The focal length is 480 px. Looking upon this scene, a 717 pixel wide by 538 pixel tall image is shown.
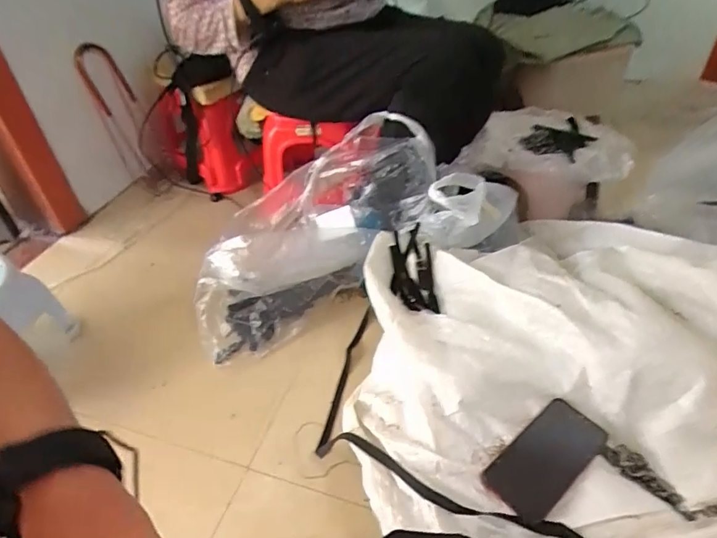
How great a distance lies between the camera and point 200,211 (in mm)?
1284

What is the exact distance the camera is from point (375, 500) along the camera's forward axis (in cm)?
57.8

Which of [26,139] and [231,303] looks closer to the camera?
[231,303]

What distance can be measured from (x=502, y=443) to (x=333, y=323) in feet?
1.394

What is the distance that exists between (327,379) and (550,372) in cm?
38.5

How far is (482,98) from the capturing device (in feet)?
3.699

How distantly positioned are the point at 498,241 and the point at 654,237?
29.1 cm

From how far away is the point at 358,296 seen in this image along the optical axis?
1.003 meters

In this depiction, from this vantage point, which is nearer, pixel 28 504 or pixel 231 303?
pixel 28 504

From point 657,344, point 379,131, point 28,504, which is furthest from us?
point 379,131

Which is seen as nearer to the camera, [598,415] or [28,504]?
[28,504]

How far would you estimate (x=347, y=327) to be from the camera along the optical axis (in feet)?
3.013

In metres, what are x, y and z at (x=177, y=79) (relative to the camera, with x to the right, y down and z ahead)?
(-0.454, -0.476, 1.197)

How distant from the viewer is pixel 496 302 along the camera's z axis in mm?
709

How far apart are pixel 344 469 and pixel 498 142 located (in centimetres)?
78.1

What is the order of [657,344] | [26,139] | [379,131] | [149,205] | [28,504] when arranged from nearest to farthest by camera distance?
[28,504] < [657,344] < [379,131] < [26,139] < [149,205]

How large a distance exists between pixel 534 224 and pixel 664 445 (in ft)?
1.828

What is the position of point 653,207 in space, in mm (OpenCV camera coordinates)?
(618, -129, 1001)

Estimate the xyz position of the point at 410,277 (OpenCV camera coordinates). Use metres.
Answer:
(0.087, 0.014, 0.800)

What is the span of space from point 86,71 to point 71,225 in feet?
1.333

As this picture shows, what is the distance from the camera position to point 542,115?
112.6cm

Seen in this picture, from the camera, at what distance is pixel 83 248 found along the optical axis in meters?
1.240

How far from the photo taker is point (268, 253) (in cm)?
91.6
